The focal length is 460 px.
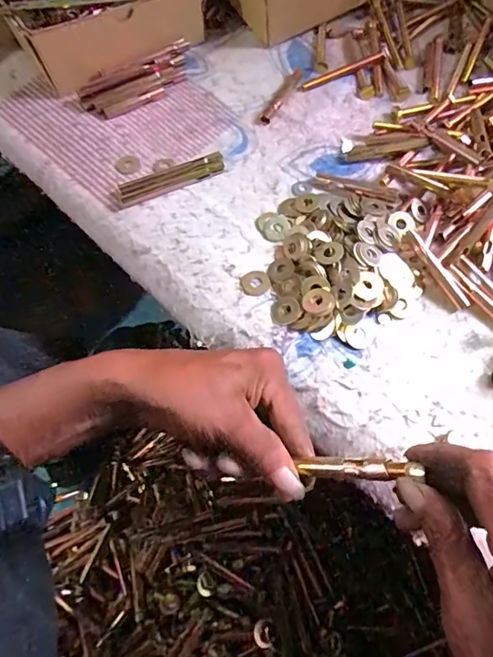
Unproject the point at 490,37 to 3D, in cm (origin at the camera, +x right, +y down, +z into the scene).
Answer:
(29.8, -35.7, 48.2)

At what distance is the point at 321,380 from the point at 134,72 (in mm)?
380

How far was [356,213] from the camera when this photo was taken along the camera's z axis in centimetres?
41.3

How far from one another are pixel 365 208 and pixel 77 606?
26.14 inches

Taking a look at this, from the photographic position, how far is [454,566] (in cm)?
21.6

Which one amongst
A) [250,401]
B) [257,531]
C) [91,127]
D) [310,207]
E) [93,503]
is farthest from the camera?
[93,503]

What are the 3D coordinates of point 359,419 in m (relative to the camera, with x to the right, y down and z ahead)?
(0.089, 0.068, 0.350)

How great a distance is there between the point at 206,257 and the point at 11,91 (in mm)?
304

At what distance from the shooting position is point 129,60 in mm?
485

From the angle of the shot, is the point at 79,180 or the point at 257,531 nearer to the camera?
the point at 79,180

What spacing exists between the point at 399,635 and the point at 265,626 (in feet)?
0.631

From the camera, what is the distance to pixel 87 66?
0.505 metres

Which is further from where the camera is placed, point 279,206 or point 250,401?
point 279,206

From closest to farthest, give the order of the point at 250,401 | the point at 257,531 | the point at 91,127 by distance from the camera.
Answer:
the point at 250,401 → the point at 91,127 → the point at 257,531

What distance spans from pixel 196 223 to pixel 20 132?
220 millimetres

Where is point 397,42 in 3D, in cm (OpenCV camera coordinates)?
(18.6, -35.4, 50.3)

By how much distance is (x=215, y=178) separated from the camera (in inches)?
17.71

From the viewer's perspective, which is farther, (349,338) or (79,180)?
(79,180)

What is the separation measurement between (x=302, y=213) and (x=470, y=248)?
158mm

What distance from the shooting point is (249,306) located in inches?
15.59

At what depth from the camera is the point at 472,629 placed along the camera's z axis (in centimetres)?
19.9

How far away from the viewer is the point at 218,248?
0.420 metres

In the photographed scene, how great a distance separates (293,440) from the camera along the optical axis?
30.3 centimetres
